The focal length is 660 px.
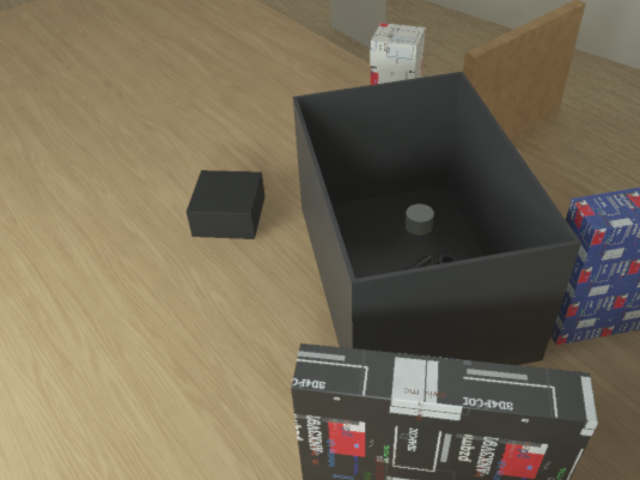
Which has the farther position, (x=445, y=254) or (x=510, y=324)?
(x=445, y=254)

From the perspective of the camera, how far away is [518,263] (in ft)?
2.436

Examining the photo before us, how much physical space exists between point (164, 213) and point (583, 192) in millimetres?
713

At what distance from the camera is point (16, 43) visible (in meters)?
1.614

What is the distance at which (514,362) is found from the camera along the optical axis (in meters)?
0.881

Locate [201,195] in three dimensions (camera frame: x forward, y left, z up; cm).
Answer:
(107.9, 19.3, 7.2)

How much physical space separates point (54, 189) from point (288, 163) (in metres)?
0.430

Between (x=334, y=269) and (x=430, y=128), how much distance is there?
351 mm

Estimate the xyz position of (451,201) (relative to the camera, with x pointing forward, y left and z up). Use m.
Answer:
(1.125, -0.221, 0.064)

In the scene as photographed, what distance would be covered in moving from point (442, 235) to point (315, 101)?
295mm

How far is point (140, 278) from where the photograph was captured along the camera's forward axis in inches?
40.58

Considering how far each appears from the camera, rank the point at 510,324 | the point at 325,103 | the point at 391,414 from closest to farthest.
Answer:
the point at 391,414, the point at 510,324, the point at 325,103

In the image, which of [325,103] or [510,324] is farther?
[325,103]

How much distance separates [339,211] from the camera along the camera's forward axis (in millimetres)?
1119

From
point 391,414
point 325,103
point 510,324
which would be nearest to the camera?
point 391,414

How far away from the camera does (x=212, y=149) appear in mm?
1267

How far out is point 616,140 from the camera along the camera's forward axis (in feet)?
8.924

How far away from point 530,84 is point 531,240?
6.374ft

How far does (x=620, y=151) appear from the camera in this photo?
2.669 meters

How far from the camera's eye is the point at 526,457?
0.663 metres

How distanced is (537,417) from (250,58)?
1.126 metres

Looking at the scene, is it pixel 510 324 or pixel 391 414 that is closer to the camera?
pixel 391 414

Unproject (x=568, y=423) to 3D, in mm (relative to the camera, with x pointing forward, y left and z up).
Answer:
(610, -227, -167)
